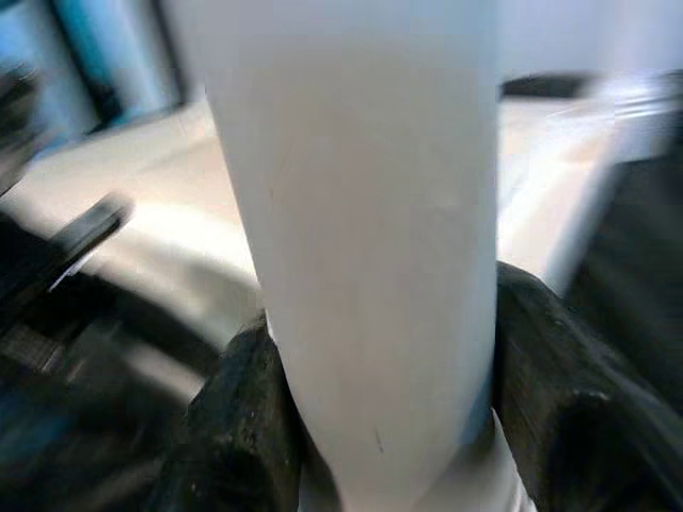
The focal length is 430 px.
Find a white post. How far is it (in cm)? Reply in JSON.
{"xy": [380, 186], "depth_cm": 5.3}
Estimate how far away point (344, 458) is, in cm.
6.6
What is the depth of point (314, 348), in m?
0.060
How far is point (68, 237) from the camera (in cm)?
14.0
